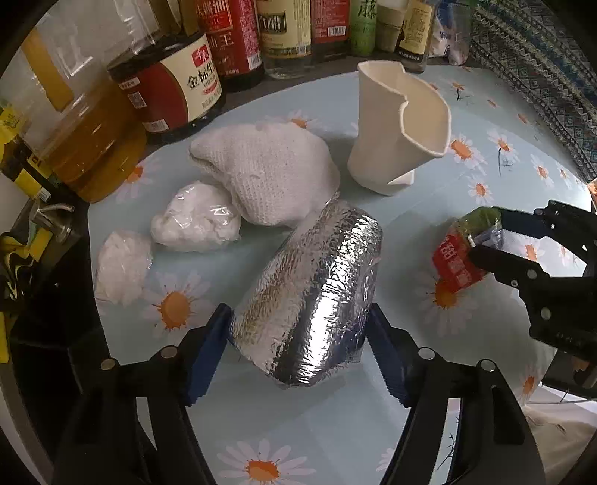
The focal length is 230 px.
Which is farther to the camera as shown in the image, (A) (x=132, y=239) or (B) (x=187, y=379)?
(A) (x=132, y=239)

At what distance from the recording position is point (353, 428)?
11.5 cm

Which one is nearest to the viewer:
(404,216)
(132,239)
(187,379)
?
(187,379)

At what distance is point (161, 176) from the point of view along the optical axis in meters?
0.184

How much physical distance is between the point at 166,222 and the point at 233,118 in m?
0.148

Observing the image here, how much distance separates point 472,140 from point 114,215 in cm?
39.8

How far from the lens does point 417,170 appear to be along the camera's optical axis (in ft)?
0.575

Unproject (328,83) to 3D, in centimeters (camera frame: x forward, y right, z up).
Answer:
(22.2, 3.5, 19.9)

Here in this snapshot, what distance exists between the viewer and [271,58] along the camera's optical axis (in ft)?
0.648

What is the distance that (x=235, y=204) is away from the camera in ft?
0.399

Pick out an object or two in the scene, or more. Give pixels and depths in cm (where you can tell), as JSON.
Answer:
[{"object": "white cloth wad", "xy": [269, 175], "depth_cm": 11.1}, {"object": "silver foil wrapper", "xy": [313, 299], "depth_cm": 8.5}, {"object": "crushed white paper cup", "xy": [399, 127], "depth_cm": 9.0}, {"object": "patterned fabric", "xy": [534, 49]}]

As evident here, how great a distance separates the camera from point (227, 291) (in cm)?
14.7

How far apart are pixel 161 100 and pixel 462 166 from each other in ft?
0.966

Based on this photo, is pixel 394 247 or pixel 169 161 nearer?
pixel 394 247

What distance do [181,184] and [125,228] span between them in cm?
6.8

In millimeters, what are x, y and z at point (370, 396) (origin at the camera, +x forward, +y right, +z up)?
(122, 46, -95)

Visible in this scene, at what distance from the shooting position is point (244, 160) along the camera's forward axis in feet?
0.358

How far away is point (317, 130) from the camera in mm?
193
